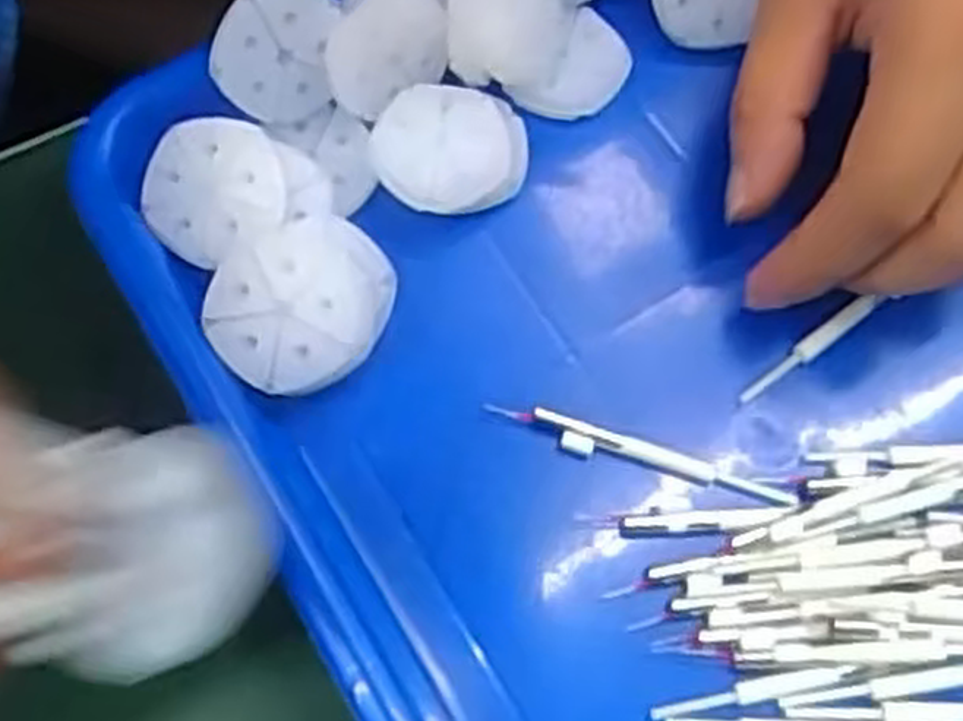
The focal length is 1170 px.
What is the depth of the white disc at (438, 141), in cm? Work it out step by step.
Endpoints: (367, 150), (528, 150)
Real size ~ 4.4 cm
Size in the image = 528 - 367 = 161 px
Distance from the camera = focal length * real size / size in the image = 1170 * 4.4 / 161 = 32.0 cm
